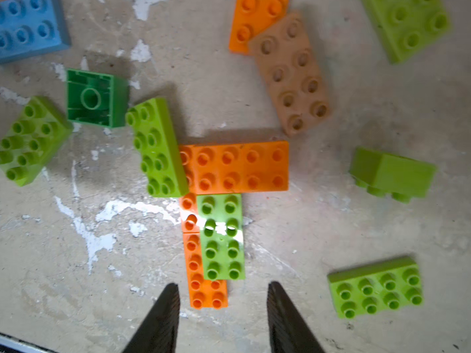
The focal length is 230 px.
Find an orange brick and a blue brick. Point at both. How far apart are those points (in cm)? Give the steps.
Orange brick: at (232, 168), depth ≈ 15.2 cm
Blue brick: at (19, 28), depth ≈ 14.9 cm
Difference across the image ≈ 16.6 cm
Depth difference = 15.2 - 14.9 = 0.3 cm
Distance = √(difference across the image² + depth difference²) = √(16.6² + 0.3²) = 16.6 cm
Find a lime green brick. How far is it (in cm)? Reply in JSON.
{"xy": [372, 288], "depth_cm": 16.6}
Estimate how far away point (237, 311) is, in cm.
19.8
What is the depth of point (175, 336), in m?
0.09
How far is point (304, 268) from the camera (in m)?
0.18
